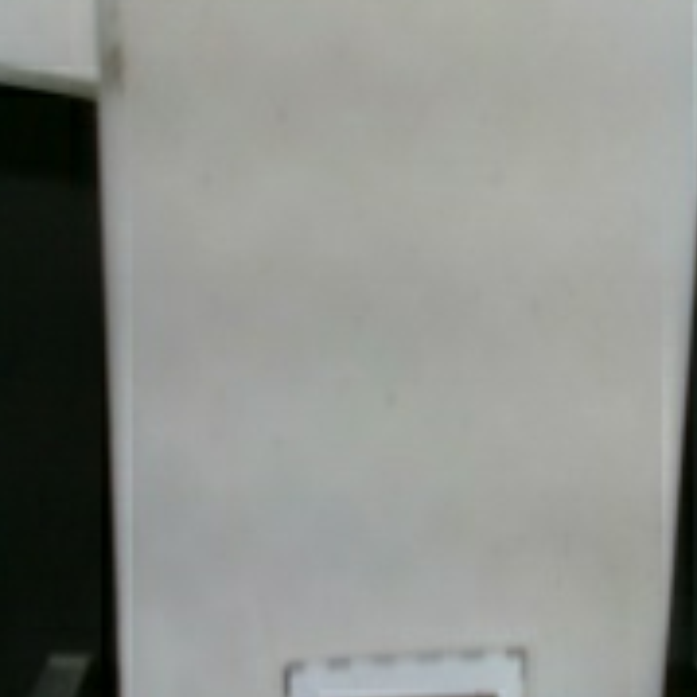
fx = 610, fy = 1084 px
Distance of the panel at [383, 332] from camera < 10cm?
yep
